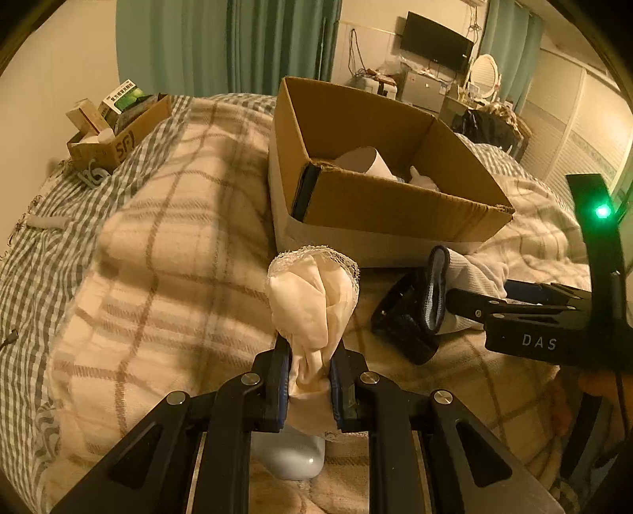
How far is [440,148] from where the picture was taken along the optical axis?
0.26 metres

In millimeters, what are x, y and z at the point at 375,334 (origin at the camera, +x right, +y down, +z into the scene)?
(53, 50, 178)

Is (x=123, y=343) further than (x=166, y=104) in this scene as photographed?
No

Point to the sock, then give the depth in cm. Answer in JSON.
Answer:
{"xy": [466, 285], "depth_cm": 15.4}

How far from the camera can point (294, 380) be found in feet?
0.30

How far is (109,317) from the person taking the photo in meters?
0.12

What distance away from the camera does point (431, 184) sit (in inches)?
9.98

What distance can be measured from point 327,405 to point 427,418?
4.2 cm

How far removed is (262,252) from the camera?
7.12 inches

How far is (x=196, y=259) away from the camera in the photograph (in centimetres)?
13.7

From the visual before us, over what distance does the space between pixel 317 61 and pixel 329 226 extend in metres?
2.37

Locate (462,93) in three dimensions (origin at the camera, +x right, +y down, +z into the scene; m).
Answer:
(1.458, -1.656, 1.464)

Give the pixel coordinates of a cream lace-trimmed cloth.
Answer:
(312, 301)

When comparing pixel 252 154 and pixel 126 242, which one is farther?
pixel 252 154

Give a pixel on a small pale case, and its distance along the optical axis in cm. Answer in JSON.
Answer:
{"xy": [289, 455], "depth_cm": 10.8}

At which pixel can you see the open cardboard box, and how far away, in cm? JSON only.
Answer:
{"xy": [391, 210], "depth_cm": 14.1}

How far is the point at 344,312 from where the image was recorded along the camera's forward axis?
97 mm

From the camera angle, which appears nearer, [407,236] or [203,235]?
[203,235]

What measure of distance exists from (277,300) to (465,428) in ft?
0.26

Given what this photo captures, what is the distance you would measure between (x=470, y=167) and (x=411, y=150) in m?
0.11

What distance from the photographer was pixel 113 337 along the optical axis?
10.9 cm
